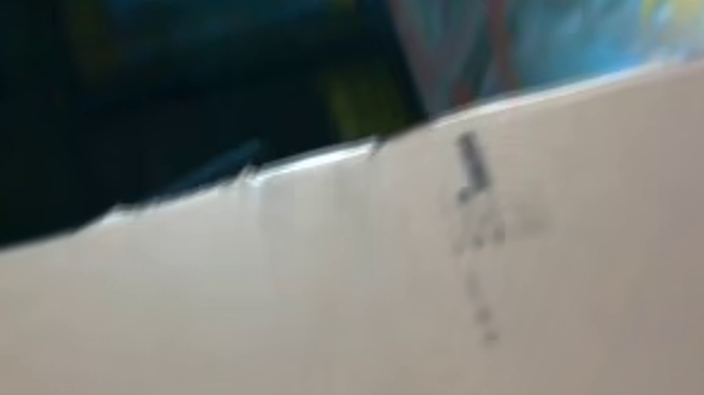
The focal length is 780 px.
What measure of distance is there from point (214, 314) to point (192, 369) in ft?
0.201

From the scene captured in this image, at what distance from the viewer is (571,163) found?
0.910 metres

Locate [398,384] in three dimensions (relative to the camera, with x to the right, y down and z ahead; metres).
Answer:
(0.045, 0.193, 0.817)

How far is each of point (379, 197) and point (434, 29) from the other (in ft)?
5.985

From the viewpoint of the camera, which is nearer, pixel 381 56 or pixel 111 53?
pixel 111 53

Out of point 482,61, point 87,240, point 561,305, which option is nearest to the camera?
point 87,240

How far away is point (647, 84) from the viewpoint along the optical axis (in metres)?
0.948

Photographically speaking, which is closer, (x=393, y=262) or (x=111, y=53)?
(x=393, y=262)

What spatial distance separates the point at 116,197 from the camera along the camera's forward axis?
259.8cm

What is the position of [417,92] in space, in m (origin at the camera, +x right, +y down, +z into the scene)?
(0.216, -0.367, 2.850)

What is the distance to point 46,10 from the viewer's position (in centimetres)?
269.7

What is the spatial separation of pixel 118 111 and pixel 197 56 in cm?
34.8

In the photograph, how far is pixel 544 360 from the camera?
33.50 inches

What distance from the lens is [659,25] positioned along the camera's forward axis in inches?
63.18

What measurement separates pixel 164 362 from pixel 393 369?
0.238 m

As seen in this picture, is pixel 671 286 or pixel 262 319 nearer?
pixel 262 319

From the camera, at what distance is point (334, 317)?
82.2cm

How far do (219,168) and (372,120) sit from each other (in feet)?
1.873

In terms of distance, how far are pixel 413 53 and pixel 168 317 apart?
83.76 inches

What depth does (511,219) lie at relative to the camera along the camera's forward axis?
0.883 m

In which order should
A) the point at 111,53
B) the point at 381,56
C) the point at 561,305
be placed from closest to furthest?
1. the point at 561,305
2. the point at 111,53
3. the point at 381,56

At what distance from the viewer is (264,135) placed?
2.754 m

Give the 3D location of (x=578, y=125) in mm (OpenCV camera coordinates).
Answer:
(242, -77, 922)
